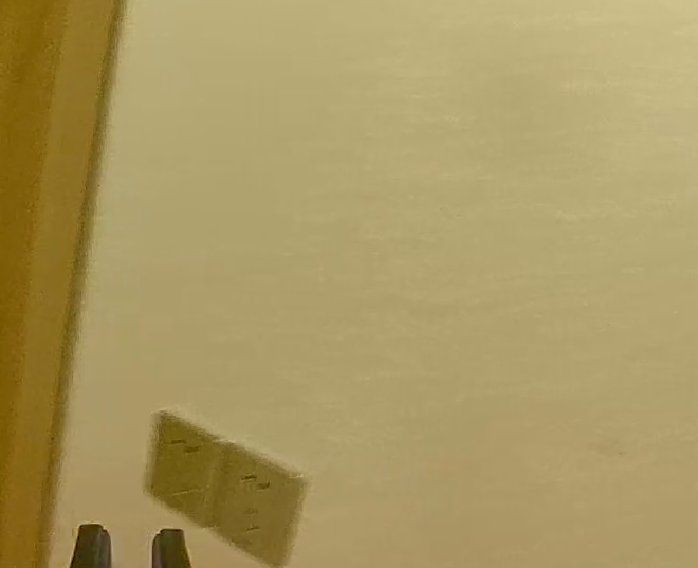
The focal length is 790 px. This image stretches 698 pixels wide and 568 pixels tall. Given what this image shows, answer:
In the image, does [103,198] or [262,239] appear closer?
[262,239]

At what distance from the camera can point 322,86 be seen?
0.60 meters

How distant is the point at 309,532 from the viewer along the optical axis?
622 mm

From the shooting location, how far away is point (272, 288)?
25.02 inches

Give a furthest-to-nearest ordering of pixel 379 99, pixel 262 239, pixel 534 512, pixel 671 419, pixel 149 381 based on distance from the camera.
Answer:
1. pixel 149 381
2. pixel 262 239
3. pixel 379 99
4. pixel 534 512
5. pixel 671 419

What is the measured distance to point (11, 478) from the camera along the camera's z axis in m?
0.74

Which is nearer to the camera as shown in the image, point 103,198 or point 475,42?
point 475,42

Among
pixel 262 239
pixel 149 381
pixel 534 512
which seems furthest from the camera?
pixel 149 381

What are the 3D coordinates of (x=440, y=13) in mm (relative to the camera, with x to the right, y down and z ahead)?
(74, -194, 549)

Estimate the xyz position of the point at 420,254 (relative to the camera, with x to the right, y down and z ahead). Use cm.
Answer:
(5.2, -2.1, 56.5)

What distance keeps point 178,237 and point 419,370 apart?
0.26 metres

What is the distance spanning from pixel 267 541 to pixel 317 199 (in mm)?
286

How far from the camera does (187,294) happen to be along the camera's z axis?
68.3 cm

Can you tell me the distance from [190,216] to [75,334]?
200 mm

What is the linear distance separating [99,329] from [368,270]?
0.31 m

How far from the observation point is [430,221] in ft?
1.84

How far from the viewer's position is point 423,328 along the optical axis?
564 mm

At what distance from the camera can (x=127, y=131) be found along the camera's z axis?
2.340 feet

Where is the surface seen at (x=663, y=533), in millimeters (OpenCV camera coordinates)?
(214, 153, 470)

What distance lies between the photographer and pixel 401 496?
576 millimetres

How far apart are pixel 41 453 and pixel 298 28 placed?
1.654ft

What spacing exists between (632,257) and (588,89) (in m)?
0.11

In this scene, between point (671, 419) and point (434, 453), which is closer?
point (671, 419)
